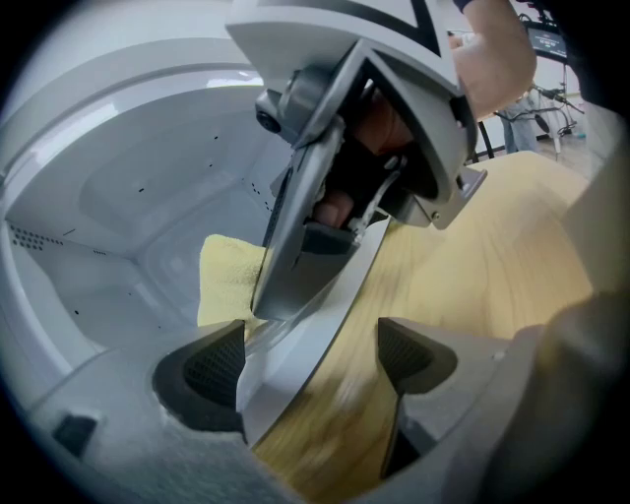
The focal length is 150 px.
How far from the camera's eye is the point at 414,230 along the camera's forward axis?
17.7 centimetres

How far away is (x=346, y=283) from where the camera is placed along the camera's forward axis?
123 millimetres

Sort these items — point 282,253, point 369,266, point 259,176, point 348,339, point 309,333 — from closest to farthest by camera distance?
point 282,253
point 309,333
point 348,339
point 369,266
point 259,176

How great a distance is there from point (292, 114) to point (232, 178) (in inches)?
10.66

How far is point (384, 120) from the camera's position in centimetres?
4.8

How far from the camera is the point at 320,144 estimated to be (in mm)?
45

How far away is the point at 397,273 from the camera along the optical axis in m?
0.14

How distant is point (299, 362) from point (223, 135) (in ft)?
0.86

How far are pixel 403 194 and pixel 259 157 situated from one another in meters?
0.26

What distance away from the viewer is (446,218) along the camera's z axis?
9.2 cm

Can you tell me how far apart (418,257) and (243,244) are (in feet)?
0.56

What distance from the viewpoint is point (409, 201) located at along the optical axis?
0.09 meters

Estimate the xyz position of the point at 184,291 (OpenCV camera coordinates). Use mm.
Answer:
(-260, 83, 235)

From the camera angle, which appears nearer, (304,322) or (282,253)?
(282,253)

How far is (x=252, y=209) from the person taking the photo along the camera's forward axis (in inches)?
13.21

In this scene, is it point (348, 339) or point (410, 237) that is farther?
point (410, 237)

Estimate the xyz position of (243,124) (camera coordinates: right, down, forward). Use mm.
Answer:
(-95, -167, 151)

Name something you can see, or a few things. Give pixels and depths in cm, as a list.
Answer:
- cloth (227, 276): 9.7 cm
